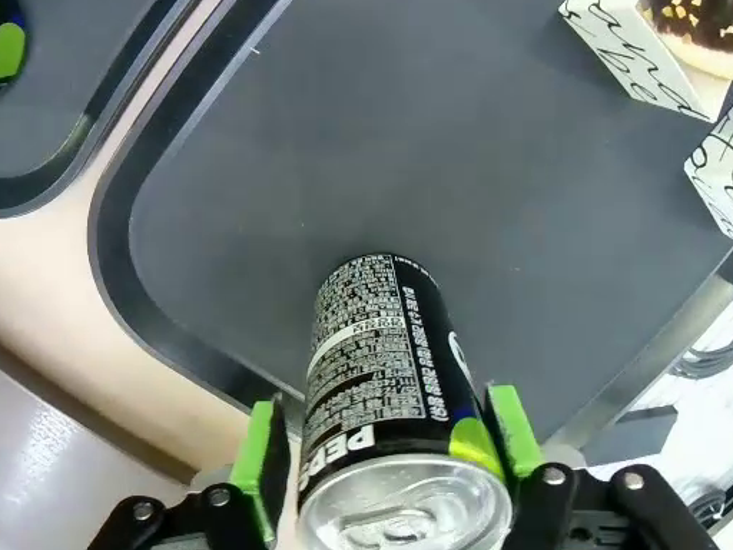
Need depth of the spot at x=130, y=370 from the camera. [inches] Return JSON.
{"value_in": 9.0}
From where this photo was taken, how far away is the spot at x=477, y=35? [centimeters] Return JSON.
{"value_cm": 17.8}
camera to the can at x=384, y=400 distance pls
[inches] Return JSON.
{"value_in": 4.6}
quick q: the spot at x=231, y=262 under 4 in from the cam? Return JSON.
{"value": false}
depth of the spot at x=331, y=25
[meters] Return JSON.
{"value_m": 0.172}
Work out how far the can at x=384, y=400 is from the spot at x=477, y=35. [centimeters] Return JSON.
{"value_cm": 13.9}
